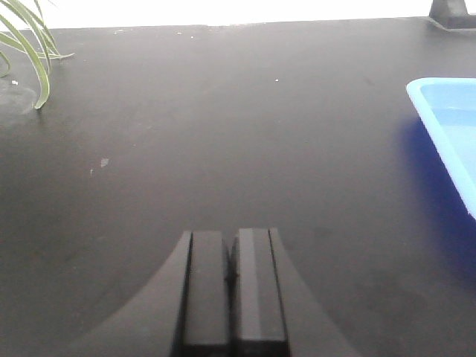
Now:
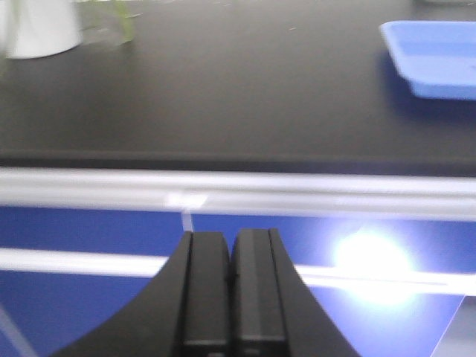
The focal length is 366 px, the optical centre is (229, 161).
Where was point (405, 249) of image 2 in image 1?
out of view
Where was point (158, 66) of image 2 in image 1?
[71, 157]
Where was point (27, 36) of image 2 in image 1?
out of view
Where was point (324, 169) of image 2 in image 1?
out of view
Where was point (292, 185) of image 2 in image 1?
out of view
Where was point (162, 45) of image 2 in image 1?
[88, 112]
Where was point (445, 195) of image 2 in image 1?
out of view
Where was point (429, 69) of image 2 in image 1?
out of view
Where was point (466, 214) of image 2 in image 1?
out of view
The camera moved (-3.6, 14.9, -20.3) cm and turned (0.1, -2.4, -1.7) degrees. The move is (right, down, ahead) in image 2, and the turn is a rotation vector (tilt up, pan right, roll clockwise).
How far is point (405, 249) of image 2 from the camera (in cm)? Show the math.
In image 1: out of view, so can't triangulate
Estimated depth: about 47.8 cm
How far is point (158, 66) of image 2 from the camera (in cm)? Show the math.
In image 1: (71, 157)
Lens distortion: small
Corrected for the turn = (71, 157) rotated by (-0.1, 2.4, 1.7) degrees = (89, 153)
Disparity in y = 153 - 66 = 87 px
Pixels from centre = 153 - 161 = -8 px
Depth = (focal length * move down - pixels from centre * move ahead) / disparity = (366 * 14.9 - (-8) * (-20.3)) / 87 = (5453.4 - 162.4) / 87 = 5291 / 87 = 60.8 cm
